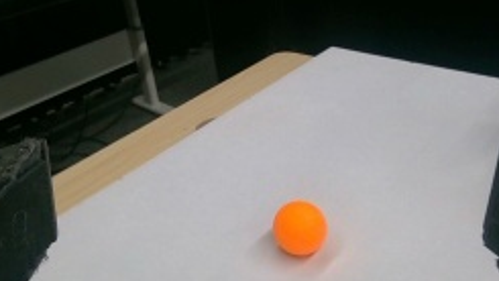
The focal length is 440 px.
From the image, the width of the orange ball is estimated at 4 centimeters.
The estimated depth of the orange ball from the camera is 32 centimeters.
